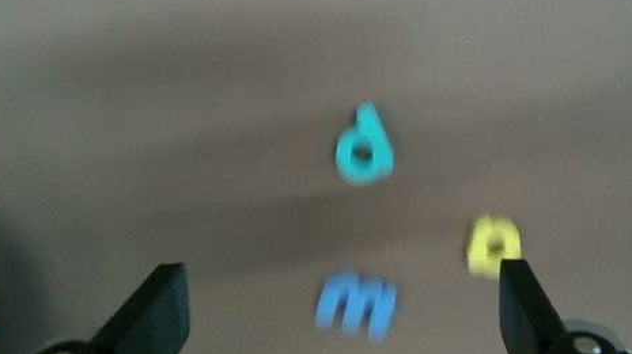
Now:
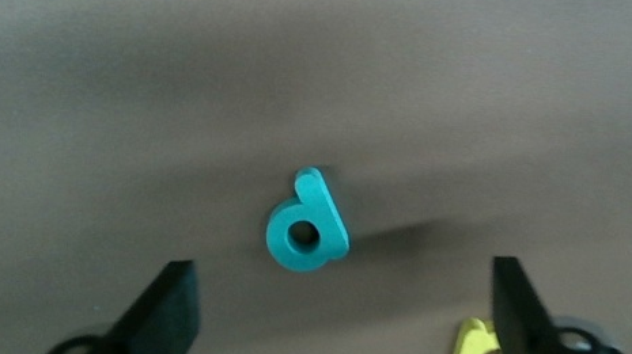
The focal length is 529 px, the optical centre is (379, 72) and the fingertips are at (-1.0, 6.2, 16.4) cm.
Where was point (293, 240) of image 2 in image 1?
[354, 157]
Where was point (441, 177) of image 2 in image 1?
[465, 117]
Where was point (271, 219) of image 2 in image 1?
[338, 143]
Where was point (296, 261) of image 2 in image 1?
[356, 174]
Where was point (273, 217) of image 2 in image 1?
[340, 142]
